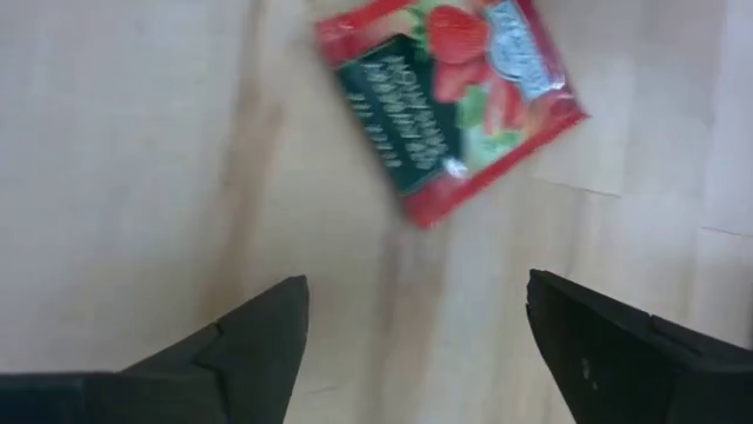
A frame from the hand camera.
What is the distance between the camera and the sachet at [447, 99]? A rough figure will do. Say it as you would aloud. one hundred twenty millimetres
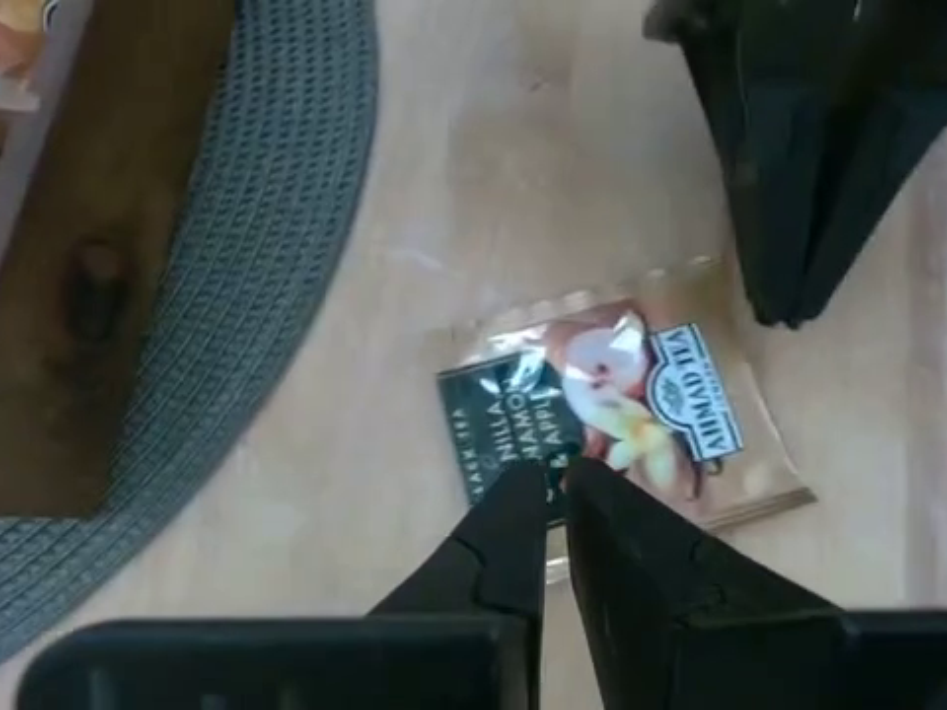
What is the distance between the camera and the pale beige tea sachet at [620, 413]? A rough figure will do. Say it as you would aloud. one hundred fifty-seven millimetres
